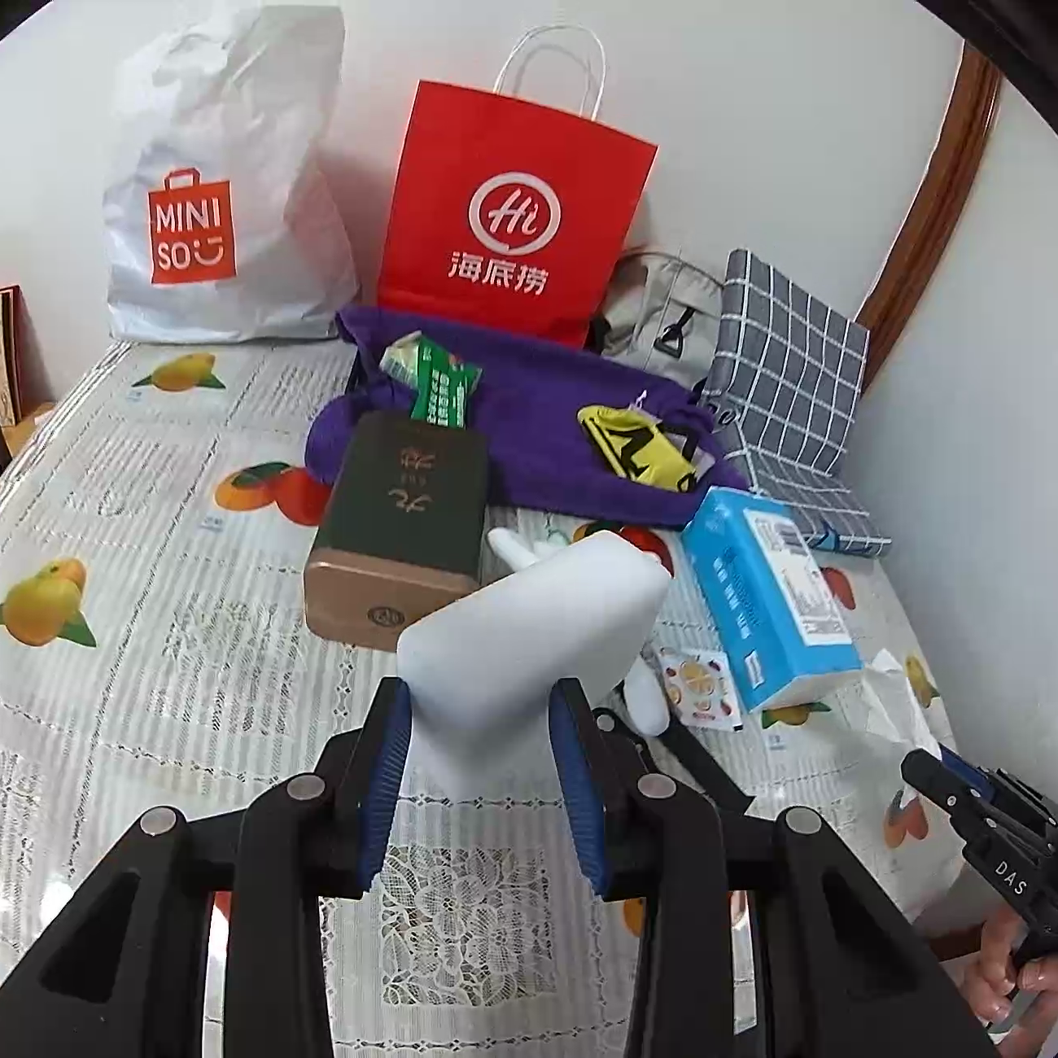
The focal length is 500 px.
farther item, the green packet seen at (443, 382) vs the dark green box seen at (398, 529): The green packet
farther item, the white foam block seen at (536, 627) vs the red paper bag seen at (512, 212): The red paper bag
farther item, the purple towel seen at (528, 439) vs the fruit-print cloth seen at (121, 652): The purple towel
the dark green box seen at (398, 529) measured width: 7.7 cm
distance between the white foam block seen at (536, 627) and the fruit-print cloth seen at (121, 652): 22.4 cm
